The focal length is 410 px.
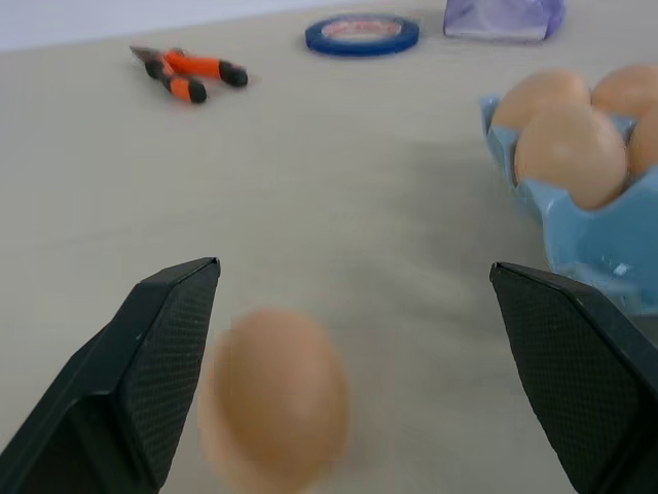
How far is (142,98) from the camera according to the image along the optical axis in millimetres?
357

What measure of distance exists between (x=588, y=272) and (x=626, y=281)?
1.2 cm

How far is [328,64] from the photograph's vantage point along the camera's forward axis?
40.1 centimetres

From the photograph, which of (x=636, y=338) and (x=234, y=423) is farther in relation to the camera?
(x=234, y=423)

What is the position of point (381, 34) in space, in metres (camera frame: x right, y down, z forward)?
(0.062, -0.244, 0.458)

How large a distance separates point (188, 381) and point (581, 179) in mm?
158

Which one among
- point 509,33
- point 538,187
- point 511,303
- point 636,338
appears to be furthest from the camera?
point 509,33

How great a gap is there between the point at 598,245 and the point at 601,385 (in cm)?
10.2

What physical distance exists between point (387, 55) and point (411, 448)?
394 millimetres

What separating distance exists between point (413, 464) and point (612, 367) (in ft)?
0.206

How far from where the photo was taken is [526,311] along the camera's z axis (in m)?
0.086

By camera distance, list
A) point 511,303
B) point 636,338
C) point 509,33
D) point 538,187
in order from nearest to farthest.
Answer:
point 636,338, point 511,303, point 538,187, point 509,33

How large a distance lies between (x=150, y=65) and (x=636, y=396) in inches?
16.77

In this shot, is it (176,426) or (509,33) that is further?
(509,33)

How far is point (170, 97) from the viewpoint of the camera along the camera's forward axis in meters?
0.354

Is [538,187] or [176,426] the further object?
[538,187]

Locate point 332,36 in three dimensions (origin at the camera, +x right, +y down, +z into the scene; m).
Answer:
(0.006, -0.250, 0.476)

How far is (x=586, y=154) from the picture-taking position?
15.7 cm

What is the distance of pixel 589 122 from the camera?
0.526 feet

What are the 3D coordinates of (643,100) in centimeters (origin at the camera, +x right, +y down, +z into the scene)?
(13.6, -6.4, 17.3)

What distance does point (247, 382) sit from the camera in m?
0.104

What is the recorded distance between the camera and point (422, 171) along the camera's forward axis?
0.230 metres

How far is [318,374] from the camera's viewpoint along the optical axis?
107mm
